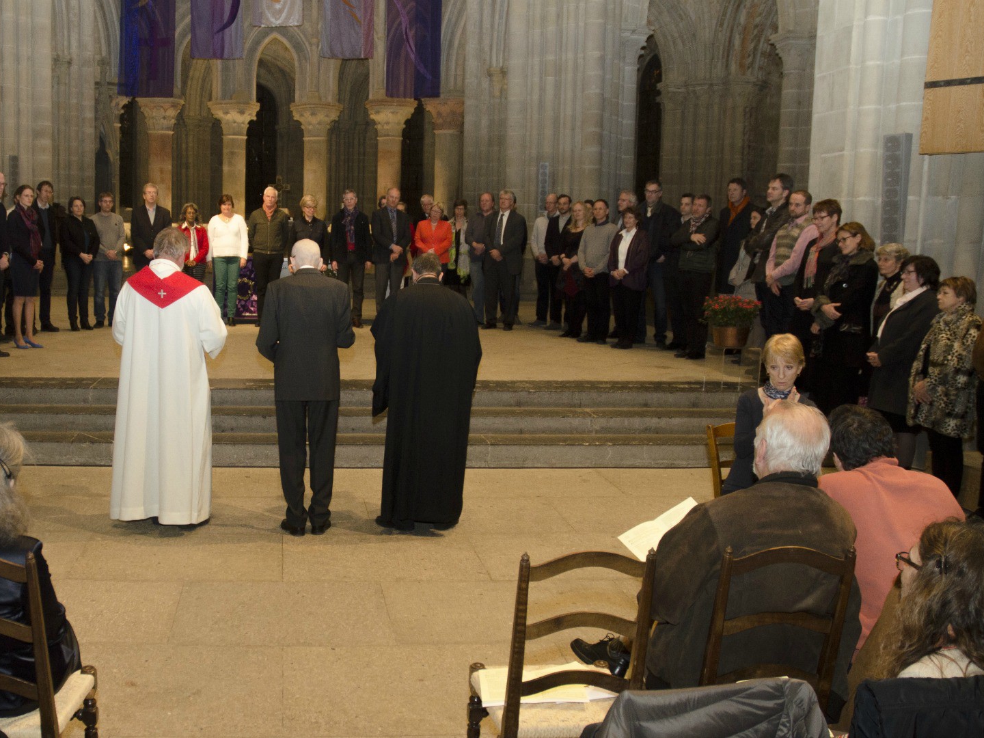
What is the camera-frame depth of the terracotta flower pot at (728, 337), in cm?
835.2
